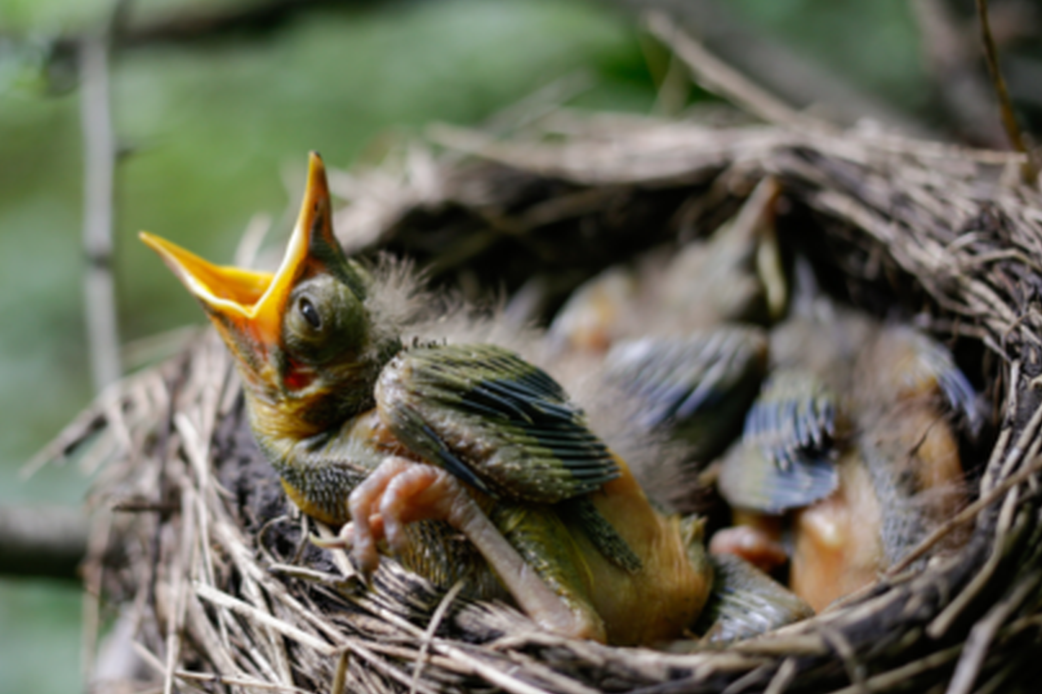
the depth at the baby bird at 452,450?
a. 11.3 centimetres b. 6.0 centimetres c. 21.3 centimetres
a
